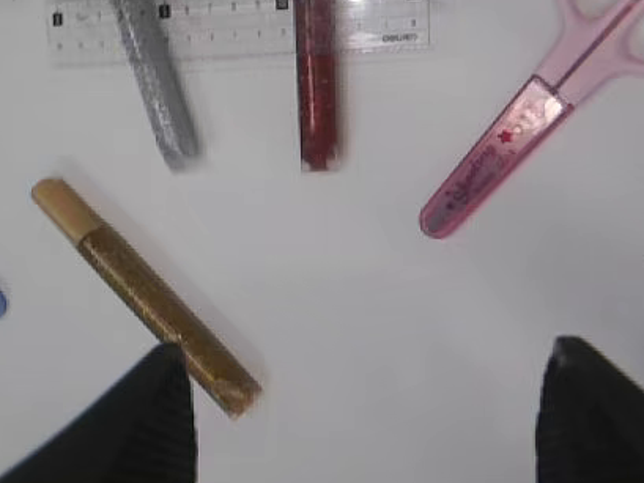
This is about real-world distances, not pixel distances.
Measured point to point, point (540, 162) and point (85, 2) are 7.5 inches apart.
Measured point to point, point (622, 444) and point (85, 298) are 11.9 inches apart.
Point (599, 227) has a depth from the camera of 10.4 inches.
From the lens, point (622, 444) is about 3.4 inches away.
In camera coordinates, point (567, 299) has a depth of 10.7 inches.
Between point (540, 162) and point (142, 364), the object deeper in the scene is point (540, 162).
